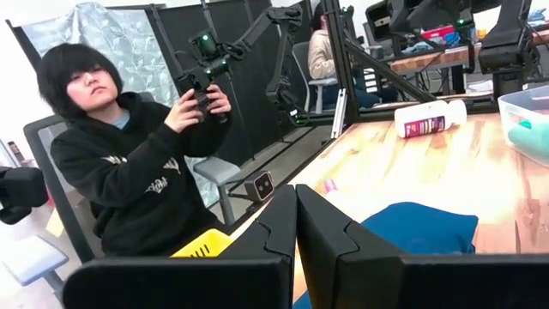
Relative to where the gripper currently aims, the yellow basket located at (212, 241) lies 0.09 m left and 0.19 m down.
For the fingertips to be even with the yellow basket located at (212, 241), the arm must advance 0.21 m.
